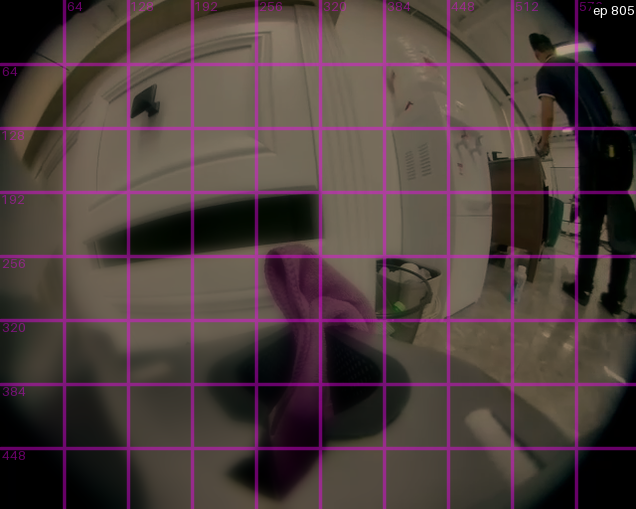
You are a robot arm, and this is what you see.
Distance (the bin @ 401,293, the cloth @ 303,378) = 15 in
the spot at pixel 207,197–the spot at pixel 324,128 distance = 4 in
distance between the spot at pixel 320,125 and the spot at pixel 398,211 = 25 in
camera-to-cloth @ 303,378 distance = 3 in
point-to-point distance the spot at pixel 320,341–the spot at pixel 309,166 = 5 in
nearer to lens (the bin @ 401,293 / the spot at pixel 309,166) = the spot at pixel 309,166
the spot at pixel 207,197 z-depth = 4 in
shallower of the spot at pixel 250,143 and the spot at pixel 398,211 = the spot at pixel 250,143
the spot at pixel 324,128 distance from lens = 4 in
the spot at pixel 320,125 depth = 4 in
